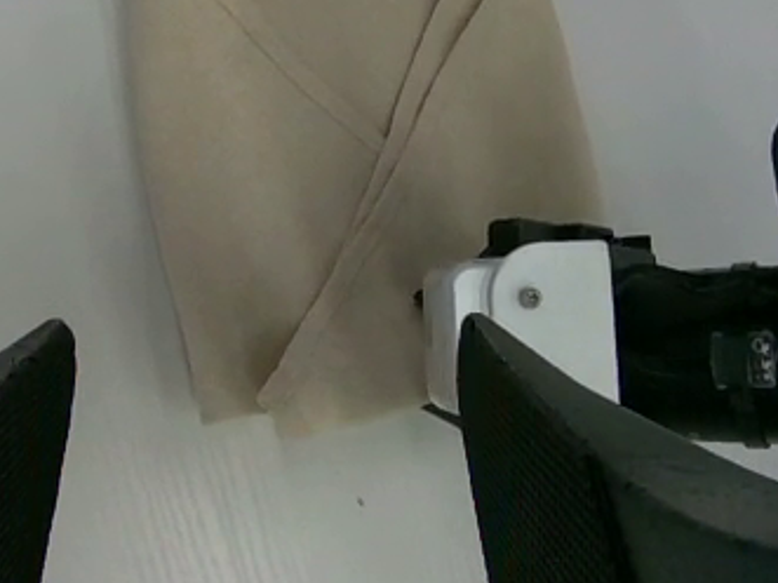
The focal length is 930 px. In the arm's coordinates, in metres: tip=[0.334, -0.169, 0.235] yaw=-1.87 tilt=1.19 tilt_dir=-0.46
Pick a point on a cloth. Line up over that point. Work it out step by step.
Cloth: at (356, 97)
Going straight down, the gripper lands at: (52, 425)
Error right in the picture ≈ 0.129 m
Error up in the picture ≈ 0.151 m
Picture right, in the arm's axes = (cos(yaw), sin(yaw)) = (cos(-1.87), sin(-1.87)) = (-0.295, -0.956)
Picture up, in the arm's axes = (-sin(yaw), cos(yaw)) = (0.956, -0.295)
Move = error right × picture right + error up × picture up = 0.129 × (-0.295, -0.956) + 0.151 × (0.956, -0.295) = (0.106, -0.168) m
Target = tip + move = (0.334, -0.169) + (0.106, -0.168) = (0.440, -0.337) m
Distance to move = √(0.106² + (-0.168)²) = 0.199 m
Already lined up (within 0.02 m)? 0.199 ≥ 0.02, so no
